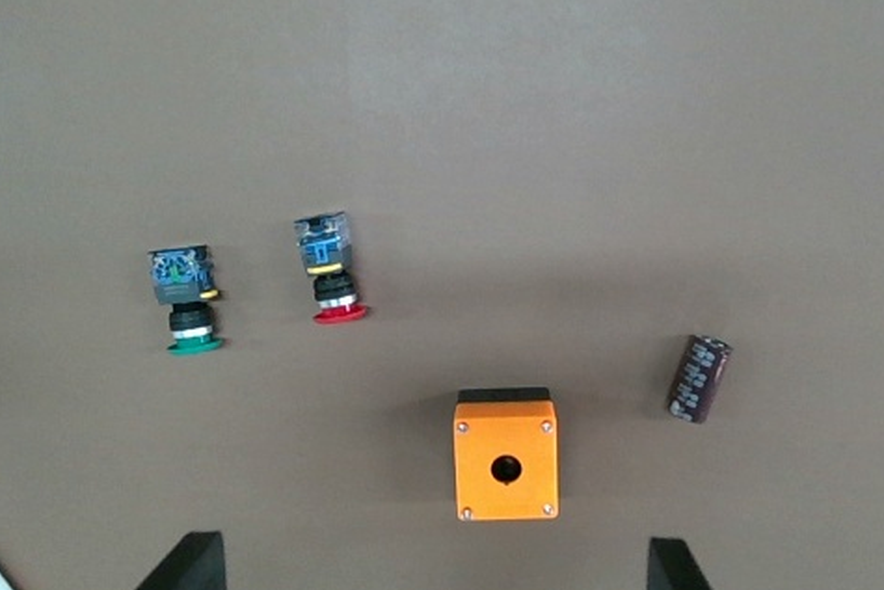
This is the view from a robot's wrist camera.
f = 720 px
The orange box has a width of 0.07 metres.
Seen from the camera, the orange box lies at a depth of 0.51 metres.
